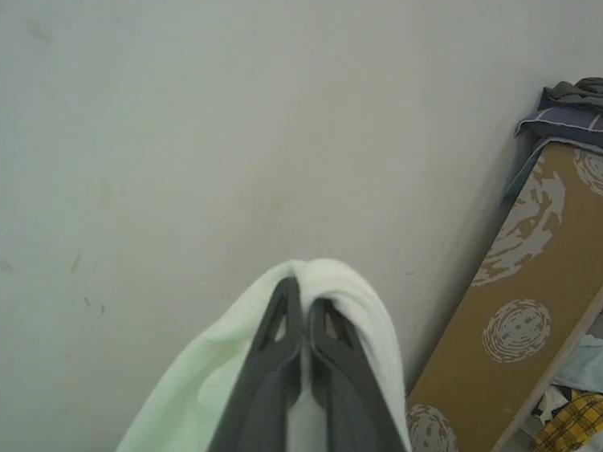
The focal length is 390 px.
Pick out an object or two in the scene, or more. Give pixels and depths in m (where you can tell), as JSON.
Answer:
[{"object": "pale wall", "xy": [49, 112], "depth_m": 0.355}, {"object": "brown board", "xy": [554, 274], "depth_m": 0.788}, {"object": "yellow checked cloth", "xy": [571, 427]}]

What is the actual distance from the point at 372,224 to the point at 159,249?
37.2cm

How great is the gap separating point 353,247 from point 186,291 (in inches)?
11.85

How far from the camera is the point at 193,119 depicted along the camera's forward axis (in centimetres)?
43.3

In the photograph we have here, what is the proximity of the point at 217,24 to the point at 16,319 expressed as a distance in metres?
0.36

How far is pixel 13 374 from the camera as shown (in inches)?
16.80

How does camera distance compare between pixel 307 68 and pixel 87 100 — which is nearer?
pixel 87 100

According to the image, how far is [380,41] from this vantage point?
0.54 m

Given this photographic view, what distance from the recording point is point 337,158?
22.94 inches

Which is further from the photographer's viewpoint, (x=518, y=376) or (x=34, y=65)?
(x=518, y=376)

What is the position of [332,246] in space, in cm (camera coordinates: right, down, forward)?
(5.2, 3.5, 65.7)

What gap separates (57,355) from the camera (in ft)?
1.47

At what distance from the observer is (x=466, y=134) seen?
29.82 inches

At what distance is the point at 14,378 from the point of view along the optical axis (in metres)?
0.43

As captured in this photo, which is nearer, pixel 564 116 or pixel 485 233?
pixel 564 116

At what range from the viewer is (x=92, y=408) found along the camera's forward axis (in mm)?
503

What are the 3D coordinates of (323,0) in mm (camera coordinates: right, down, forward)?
(25, -253, 461)

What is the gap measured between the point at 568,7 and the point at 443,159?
42.1 cm
